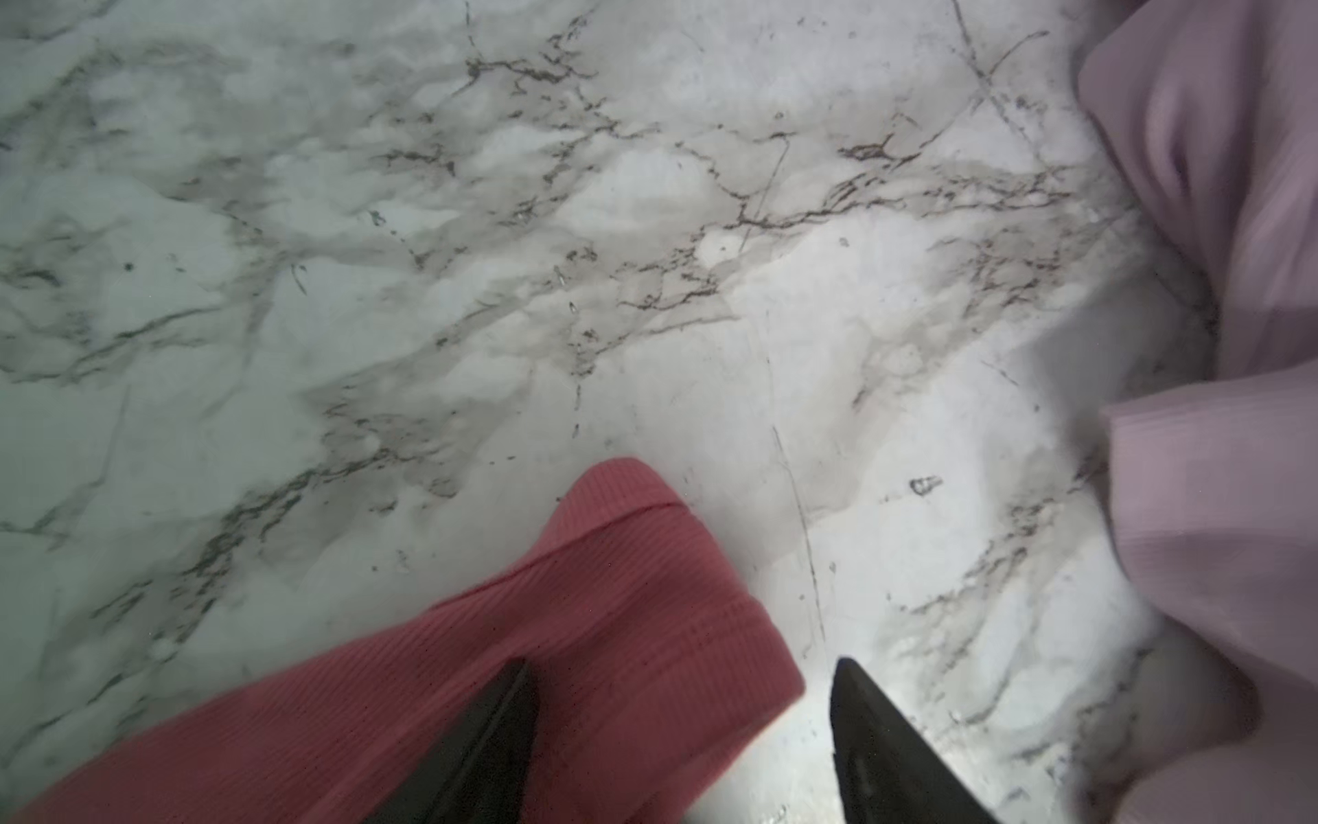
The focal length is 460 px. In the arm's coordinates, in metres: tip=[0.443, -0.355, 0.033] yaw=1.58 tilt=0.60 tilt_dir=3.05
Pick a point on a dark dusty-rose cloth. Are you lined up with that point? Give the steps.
Dark dusty-rose cloth: pixel (1201, 81)
Where the gripper would land if it went straight down: (666, 646)
Offset right in the image ~ 0.129 m
Offset up in the image ~ 0.131 m
Image right, in the arm's axes = (cos(yaw), sin(yaw)) = (cos(1.58), sin(1.58)) = (-0.009, 1.000)
Image up, in the arm's axes = (-sin(yaw), cos(yaw)) = (-1.000, -0.009)
Move = offset right * image right + offset up * image up = 0.129 * (-0.009, 1.000) + 0.131 * (-1.000, -0.009) = (-0.132, 0.128) m
Goal = tip + move = (0.443, -0.355) + (-0.132, 0.128) = (0.311, -0.227) m
Distance to move = sqrt((-0.132)**2 + 0.128**2) = 0.184 m
Lined up (within 0.02 m)? 0.184 >= 0.02, so no
